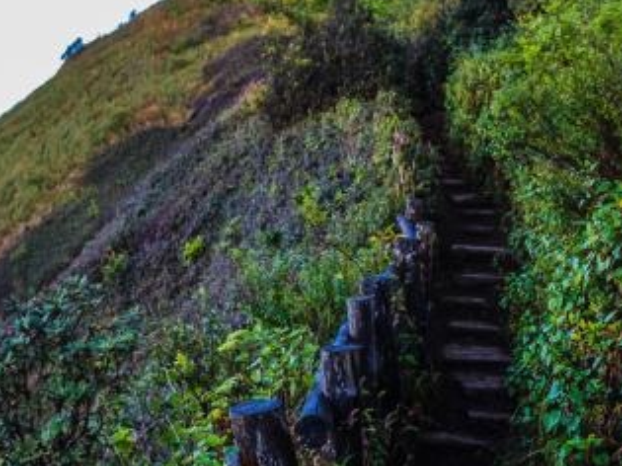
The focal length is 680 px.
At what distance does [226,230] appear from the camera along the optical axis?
12273 mm

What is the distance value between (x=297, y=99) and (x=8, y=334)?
10.5m

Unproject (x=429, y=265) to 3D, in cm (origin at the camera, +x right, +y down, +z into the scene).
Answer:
(126, 35, 778)

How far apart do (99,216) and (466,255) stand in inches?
534

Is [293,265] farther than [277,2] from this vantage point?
No

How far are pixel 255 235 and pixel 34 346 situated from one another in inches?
226

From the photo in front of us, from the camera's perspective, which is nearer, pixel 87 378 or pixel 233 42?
pixel 87 378

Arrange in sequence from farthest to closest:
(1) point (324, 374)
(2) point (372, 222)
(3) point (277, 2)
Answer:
(3) point (277, 2) > (2) point (372, 222) > (1) point (324, 374)

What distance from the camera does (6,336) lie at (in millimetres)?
5875

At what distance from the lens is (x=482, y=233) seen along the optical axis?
1039 cm

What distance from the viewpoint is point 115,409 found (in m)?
5.80

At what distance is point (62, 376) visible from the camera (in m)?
5.73

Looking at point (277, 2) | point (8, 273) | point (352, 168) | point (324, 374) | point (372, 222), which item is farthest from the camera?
point (277, 2)

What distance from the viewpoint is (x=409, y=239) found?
281 inches

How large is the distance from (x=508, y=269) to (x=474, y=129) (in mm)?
3257

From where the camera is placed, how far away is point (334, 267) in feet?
23.9

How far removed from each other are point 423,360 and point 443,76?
11679 millimetres

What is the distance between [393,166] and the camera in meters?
9.96

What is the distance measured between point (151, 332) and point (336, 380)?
5.81 meters

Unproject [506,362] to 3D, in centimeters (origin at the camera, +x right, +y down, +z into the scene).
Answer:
(196, 132, 746)

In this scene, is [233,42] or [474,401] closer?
[474,401]

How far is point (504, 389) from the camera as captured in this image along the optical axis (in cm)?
698

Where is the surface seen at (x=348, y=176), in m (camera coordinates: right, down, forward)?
(0.58, -0.92, 11.22)
